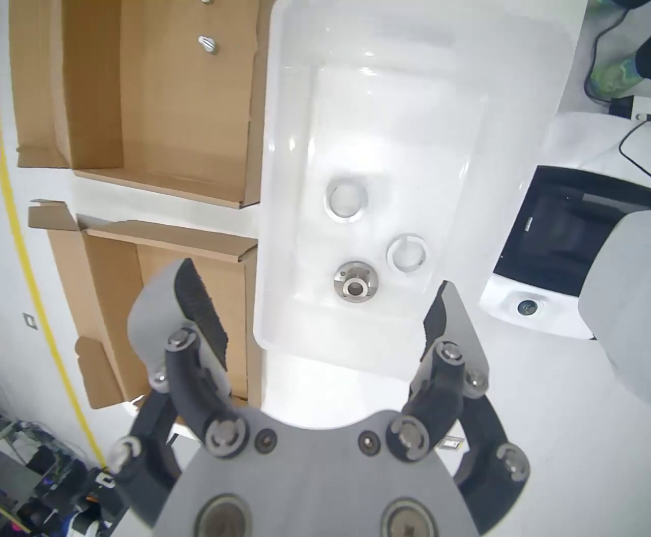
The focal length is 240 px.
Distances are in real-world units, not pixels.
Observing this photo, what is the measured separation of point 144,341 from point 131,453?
32 millimetres

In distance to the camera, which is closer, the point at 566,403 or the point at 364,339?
the point at 364,339

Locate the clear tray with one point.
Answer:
(268, 168)

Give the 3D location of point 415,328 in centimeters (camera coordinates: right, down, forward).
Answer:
(13.0, 7.4, 32.1)

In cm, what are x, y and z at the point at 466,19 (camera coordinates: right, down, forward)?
(13.5, -23.0, 19.9)

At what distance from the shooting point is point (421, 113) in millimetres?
237

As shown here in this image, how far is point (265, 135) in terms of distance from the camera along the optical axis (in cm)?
18.3

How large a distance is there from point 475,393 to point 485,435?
1.2 centimetres

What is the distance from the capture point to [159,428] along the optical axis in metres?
0.071

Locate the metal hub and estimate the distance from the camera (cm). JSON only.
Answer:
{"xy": [355, 282], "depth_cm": 29.2}

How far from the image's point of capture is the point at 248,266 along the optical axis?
0.896ft

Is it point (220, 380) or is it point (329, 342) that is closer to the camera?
point (220, 380)

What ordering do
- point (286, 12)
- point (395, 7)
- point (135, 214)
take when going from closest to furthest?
point (286, 12) < point (395, 7) < point (135, 214)

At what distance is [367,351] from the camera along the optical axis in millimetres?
279

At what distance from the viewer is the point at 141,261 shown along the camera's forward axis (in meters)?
0.364

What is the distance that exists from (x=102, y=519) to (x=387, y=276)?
3.843 meters

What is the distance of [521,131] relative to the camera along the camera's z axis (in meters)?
0.217

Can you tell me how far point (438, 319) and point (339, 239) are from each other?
0.209 m

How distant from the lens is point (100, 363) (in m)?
0.473
